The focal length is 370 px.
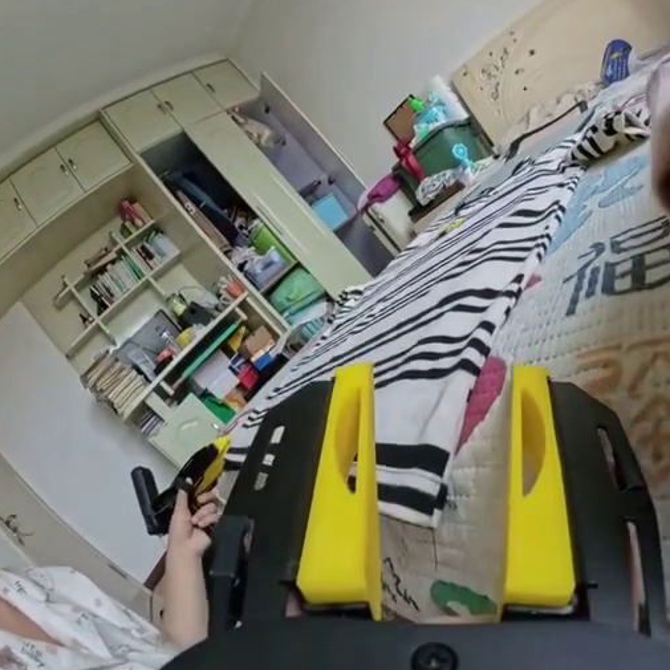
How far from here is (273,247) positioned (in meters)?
4.247

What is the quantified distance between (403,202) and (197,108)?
2.816 metres

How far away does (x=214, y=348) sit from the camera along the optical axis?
3.882 meters

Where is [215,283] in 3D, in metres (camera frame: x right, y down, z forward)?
(-1.361, -0.586, 4.229)

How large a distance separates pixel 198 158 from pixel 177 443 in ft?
10.422

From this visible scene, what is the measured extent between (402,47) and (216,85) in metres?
2.465

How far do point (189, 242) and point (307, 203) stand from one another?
142.7 centimetres

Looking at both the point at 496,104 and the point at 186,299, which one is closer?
the point at 496,104

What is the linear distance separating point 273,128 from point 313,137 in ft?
2.242

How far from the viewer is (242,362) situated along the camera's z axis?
165.39 inches

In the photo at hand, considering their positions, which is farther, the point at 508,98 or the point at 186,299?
the point at 186,299

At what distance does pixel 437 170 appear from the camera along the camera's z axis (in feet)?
10.322

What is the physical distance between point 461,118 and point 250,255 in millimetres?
2577

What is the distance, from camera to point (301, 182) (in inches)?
182.58

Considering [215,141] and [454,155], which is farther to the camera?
[215,141]

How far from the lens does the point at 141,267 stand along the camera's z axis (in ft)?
13.362

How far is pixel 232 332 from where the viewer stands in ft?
13.668

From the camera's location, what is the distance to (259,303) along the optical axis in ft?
13.056

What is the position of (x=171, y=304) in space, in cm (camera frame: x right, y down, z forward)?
(-184.7, -36.1, 413.5)

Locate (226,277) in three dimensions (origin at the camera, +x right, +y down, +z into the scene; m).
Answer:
(-1.176, -0.610, 4.017)

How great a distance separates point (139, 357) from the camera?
11.687ft
